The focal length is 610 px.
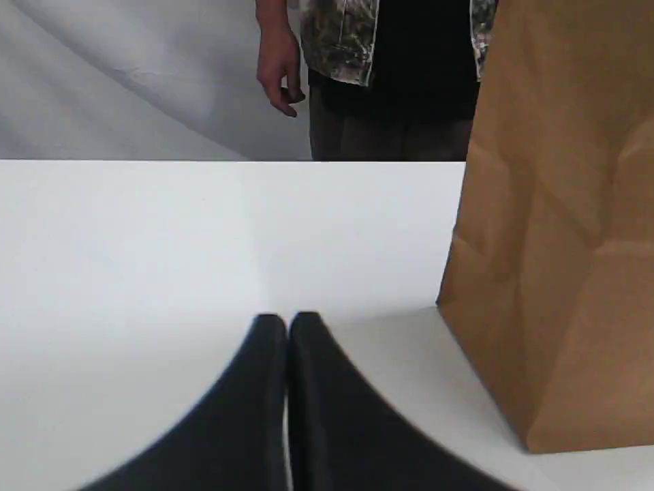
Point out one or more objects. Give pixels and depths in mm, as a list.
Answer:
- bag [588,238]: 294 mm

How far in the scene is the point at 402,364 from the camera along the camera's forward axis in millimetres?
413

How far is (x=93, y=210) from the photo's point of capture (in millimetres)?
562

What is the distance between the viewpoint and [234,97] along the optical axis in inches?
40.75

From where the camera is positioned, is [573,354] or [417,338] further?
[417,338]

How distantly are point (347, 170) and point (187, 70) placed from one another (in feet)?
1.462

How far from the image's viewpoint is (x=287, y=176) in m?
0.661

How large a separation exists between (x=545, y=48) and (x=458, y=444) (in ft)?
0.715

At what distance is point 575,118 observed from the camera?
300mm

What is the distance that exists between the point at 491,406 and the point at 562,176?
152 millimetres

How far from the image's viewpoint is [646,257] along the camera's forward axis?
0.933 feet

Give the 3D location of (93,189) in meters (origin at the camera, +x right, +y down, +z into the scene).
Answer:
(-0.234, -0.056, 0.601)

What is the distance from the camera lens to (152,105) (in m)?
1.000

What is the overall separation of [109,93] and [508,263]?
80.6 centimetres

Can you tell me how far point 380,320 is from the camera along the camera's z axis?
1.489 ft

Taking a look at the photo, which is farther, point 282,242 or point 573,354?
point 282,242

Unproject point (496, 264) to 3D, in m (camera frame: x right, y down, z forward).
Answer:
(0.099, 0.011, 0.371)
